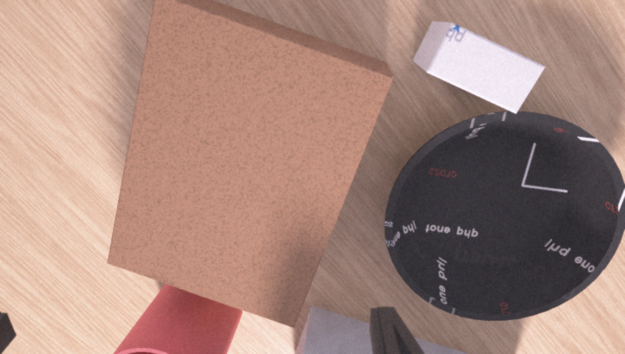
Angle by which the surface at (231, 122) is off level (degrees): 0°
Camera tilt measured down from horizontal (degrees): 69°
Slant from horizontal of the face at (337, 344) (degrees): 90°
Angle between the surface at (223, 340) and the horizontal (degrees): 90°
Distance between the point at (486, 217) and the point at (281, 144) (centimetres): 12.8 centimeters
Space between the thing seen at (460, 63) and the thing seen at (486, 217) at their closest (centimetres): 0.4 centimeters
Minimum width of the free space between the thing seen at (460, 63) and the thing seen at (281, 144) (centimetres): 1.3 centimeters
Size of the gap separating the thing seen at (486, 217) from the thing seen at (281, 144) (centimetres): 2.3 centimeters
